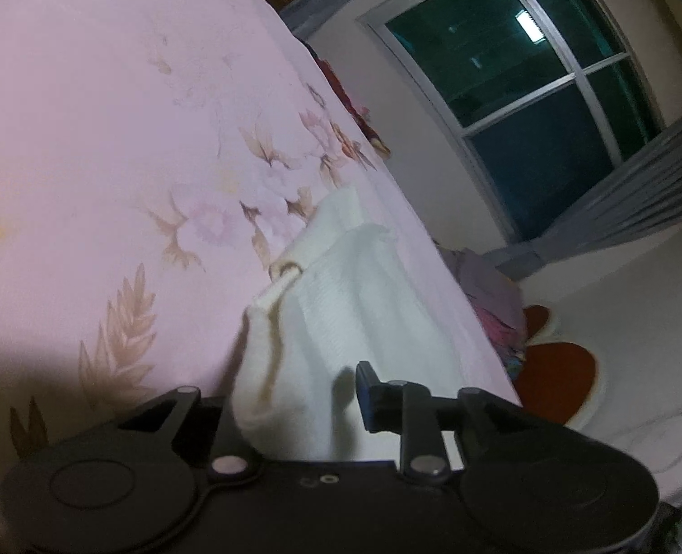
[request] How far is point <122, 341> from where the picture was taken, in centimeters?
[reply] 8.1 centimeters
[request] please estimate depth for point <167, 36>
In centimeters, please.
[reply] 15.6 centimeters
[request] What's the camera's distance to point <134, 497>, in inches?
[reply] 1.6 inches
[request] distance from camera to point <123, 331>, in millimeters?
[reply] 83 millimeters
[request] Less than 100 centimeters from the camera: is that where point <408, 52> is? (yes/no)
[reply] no
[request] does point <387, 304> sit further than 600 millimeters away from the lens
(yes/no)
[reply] no
